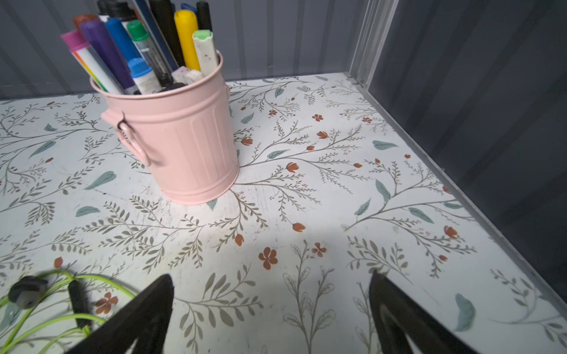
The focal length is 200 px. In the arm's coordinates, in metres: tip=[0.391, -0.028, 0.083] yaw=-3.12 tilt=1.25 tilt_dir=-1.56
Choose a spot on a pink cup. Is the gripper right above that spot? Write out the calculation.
Pink cup: at (172, 127)
Going straight down, the gripper lands at: (273, 320)
Error right in the picture: about -0.071 m
Error up in the picture: about 0.085 m
Picture right, in the arm's axes = (cos(yaw), sin(yaw)) = (cos(-3.12), sin(-3.12)) = (-1.000, -0.022)
Picture up, in the arm's axes = (-sin(yaw), cos(yaw)) = (0.022, -1.000)
Move = error right * picture right + error up * picture up = -0.071 * (-1.000, -0.022) + 0.085 * (0.022, -1.000) = (0.073, -0.083) m
New position = tip + move = (0.391, -0.028) + (0.073, -0.083) = (0.464, -0.111) m
Length of the move = sqrt(0.073^2 + (-0.083)^2) = 0.111 m
Lined up (within 0.02 m)? 0.111 >= 0.02, so no
